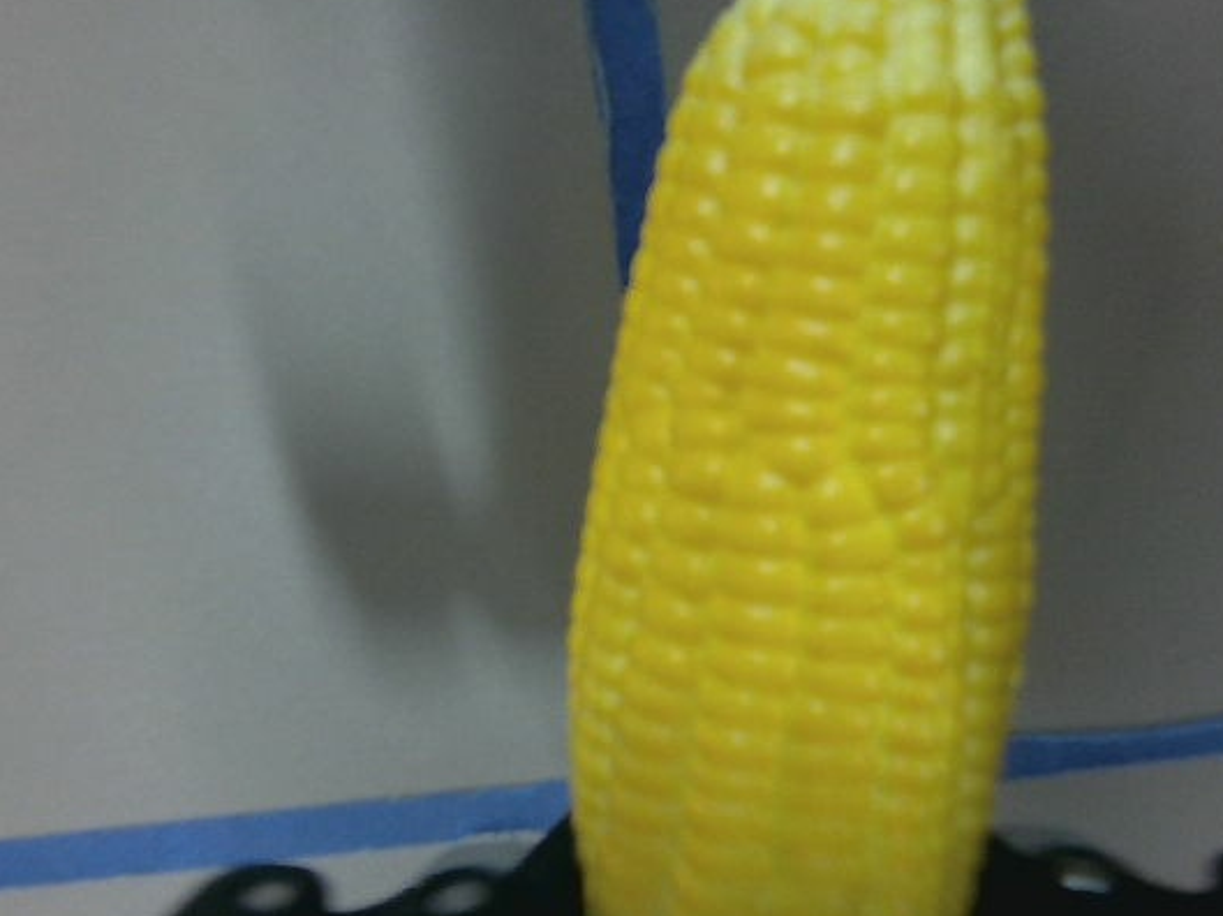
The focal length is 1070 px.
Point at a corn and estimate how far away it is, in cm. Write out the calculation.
Position in the image: (803, 600)
Edges: (613, 380), (1038, 403)
Span in pixels = √((1038 − 613)² + (403 − 380)²) = 426 px
Real span ≈ 4.3 cm
Distance from the camera = focal length × real span / span in pixels = 1070 × 4.3 / 426 = 10.8 cm
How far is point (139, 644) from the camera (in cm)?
17.7
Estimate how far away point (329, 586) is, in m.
0.175
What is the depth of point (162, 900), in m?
0.189
